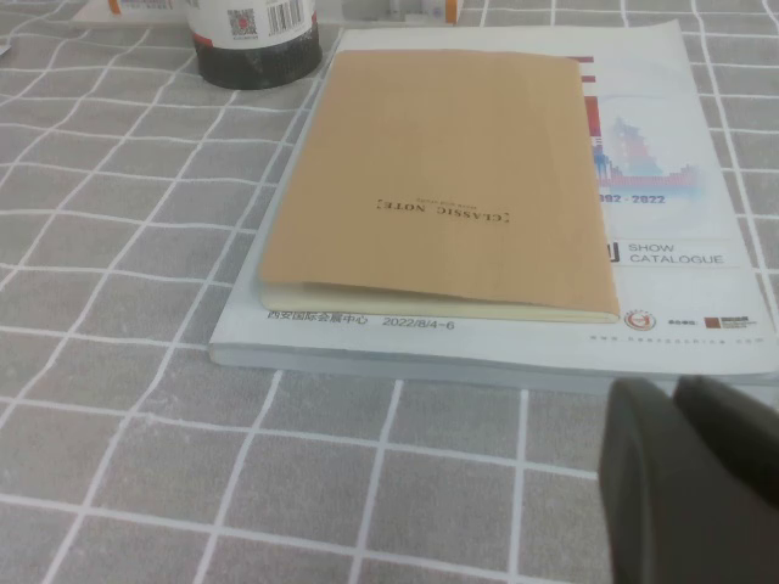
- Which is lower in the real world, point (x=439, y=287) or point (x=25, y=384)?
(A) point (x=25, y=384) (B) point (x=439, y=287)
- (A) point (x=25, y=384)
